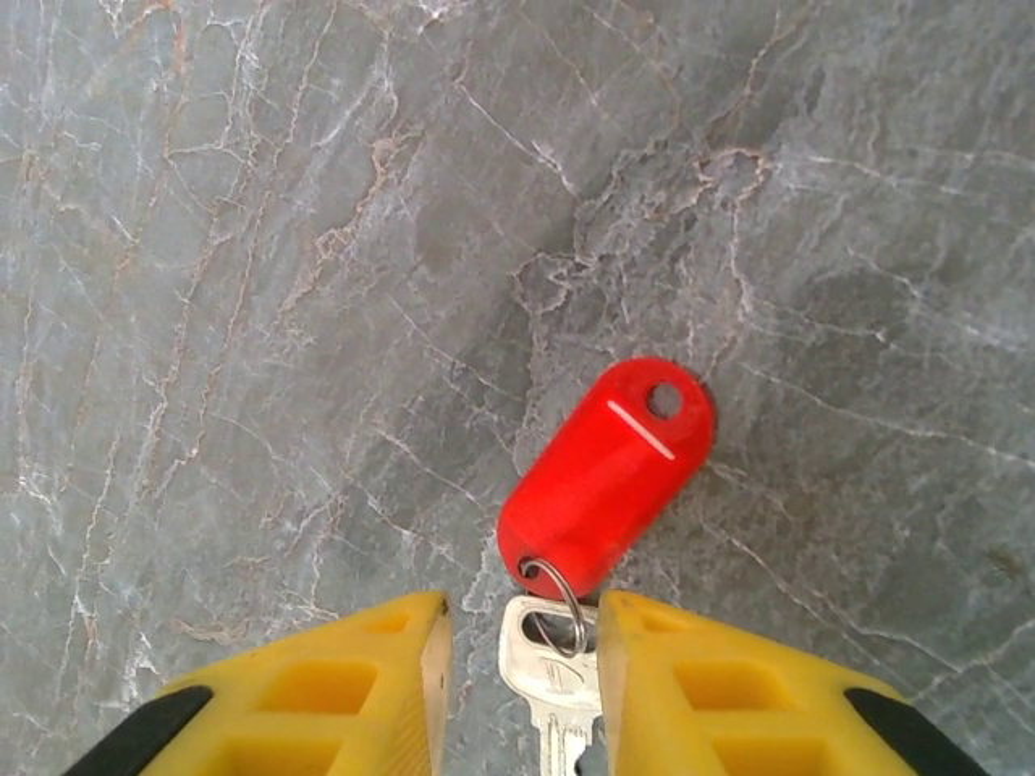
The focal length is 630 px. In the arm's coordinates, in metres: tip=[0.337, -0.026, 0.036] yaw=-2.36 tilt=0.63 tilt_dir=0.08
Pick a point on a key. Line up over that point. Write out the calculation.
Key: at (545, 687)
Spot straight below the gripper: (576, 582)
Gap right in the picture ≈ -0.007 m
Gap up in the picture ≈ -0.023 m
Picture right, in the arm's axes = (cos(yaw), sin(yaw)) = (cos(-2.36), sin(-2.36)) = (-0.710, -0.704)
Picture up, in the arm's axes = (-sin(yaw), cos(yaw)) = (0.704, -0.710)
Move = gap right × picture right + gap up × picture up = -0.007 × (-0.710, -0.704) + (-0.023) × (0.704, -0.710) = (-0.011, 0.021) m
New position = tip + move = (0.337, -0.026) + (-0.011, 0.021) = (0.326, -0.005) m
Distance to move = √((-0.011)² + 0.021²) = 0.024 m
Lined up before moving (within 0.02 m)? 0.024 ≥ 0.02, so no
